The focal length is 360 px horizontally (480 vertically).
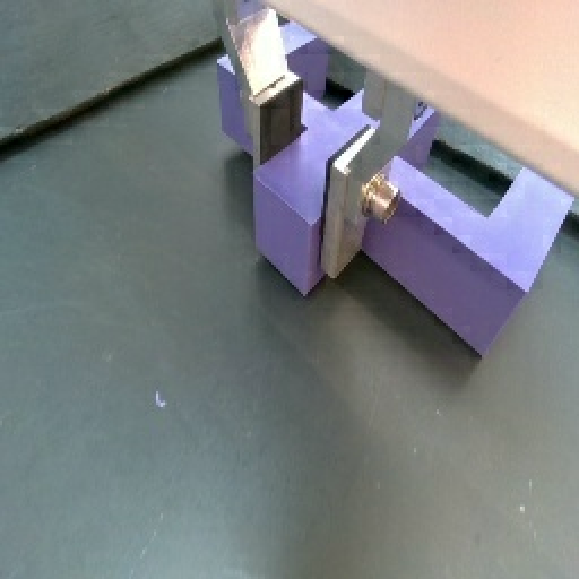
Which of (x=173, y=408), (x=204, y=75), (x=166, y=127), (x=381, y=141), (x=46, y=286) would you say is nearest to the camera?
(x=381, y=141)

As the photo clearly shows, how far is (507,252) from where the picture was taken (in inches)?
4.96

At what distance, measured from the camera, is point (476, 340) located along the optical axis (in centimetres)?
13.5

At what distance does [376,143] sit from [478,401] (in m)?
0.080

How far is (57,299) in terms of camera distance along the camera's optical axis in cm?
14.6

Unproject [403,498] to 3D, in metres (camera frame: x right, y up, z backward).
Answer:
(0.038, -0.048, -0.110)

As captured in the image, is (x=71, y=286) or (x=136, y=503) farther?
(x=71, y=286)

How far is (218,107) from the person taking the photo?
22.7cm

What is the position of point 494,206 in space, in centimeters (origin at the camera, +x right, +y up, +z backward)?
(11.1, 3.3, -18.4)

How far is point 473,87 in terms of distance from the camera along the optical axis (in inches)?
2.37

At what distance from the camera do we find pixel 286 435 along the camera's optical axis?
4.69 inches

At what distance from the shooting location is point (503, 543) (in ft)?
0.341

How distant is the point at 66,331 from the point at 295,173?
101 millimetres

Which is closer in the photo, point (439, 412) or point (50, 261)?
point (439, 412)

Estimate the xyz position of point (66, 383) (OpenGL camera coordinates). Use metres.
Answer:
(-0.078, -0.025, -0.127)

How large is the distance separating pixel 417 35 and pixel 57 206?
0.176m

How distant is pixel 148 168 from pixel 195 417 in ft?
0.386

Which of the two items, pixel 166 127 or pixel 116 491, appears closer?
pixel 116 491

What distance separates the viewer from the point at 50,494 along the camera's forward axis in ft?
0.353

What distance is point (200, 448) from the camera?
11.6cm

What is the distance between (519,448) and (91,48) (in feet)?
0.873

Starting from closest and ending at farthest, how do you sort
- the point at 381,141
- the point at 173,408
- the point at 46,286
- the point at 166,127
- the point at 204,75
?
the point at 381,141, the point at 173,408, the point at 46,286, the point at 166,127, the point at 204,75

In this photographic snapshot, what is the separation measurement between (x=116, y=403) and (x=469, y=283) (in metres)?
0.132
